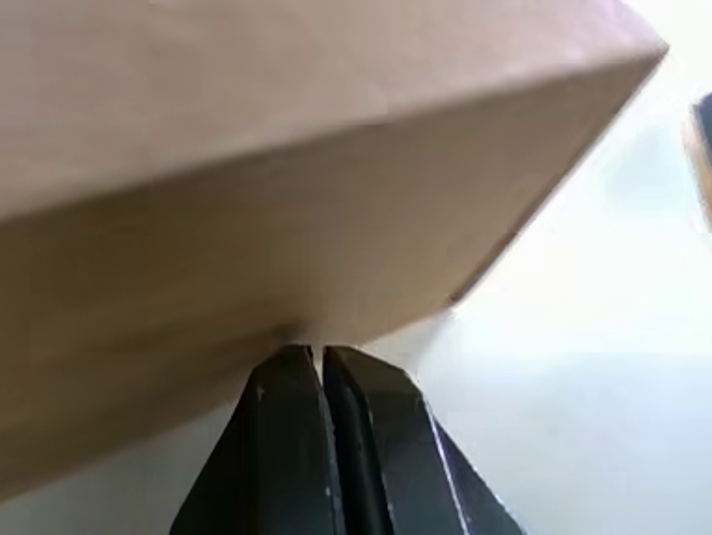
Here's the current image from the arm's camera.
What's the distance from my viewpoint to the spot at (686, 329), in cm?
It's about 15.0 cm away.
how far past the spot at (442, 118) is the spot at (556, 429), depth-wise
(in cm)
by 5.5 cm
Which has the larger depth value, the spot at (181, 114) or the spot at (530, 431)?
The spot at (530, 431) is the more distant one.
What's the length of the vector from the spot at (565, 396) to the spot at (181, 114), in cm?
I'd say 9.4 cm.
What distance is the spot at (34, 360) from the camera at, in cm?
The camera is 6.3 cm from the spot at (34, 360).
